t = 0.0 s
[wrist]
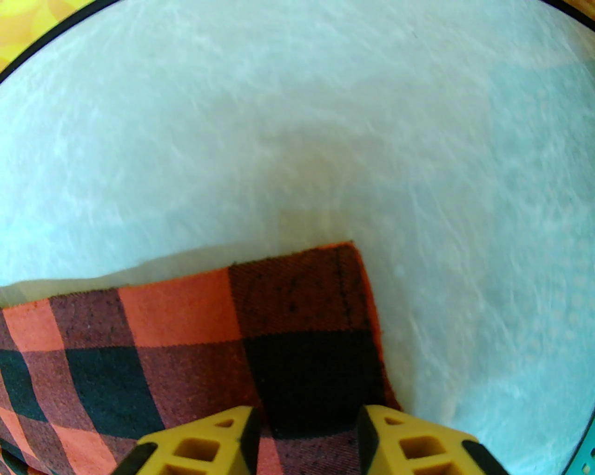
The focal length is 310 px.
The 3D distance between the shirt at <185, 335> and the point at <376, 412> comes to 60 mm.
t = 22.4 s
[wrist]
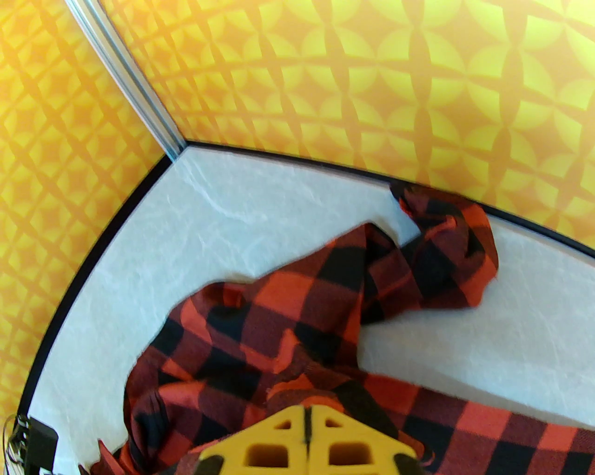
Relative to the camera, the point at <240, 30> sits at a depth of 247 mm.
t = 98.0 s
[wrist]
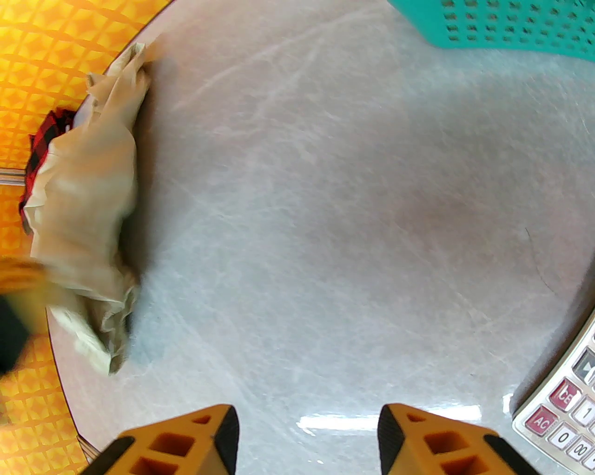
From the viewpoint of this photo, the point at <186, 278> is 234 mm away.
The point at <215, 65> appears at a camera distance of 227 mm.
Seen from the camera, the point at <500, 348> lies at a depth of 124 mm.
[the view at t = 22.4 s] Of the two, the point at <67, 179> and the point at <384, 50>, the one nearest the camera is the point at <384, 50>.
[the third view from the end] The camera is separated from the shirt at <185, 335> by 86 mm.
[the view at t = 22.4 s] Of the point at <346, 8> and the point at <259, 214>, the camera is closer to the point at <346, 8>.
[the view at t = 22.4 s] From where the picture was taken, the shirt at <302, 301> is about 239 mm away.
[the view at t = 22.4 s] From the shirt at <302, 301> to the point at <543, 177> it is 236 mm.
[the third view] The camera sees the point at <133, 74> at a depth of 263 mm.
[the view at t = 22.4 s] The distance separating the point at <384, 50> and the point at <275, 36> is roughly 105 mm.
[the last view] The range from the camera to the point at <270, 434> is 193 mm.
